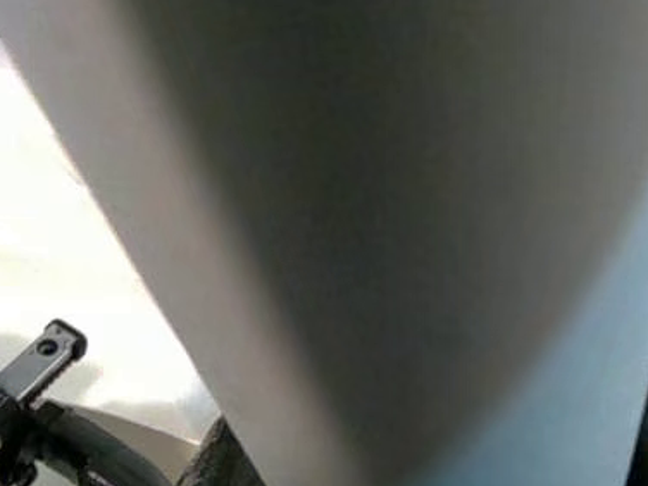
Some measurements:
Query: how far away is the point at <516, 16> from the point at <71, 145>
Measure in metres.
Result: 0.03
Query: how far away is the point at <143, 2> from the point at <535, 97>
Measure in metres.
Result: 0.02
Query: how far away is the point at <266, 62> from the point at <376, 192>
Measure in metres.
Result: 0.01
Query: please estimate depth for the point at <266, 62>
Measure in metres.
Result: 0.04
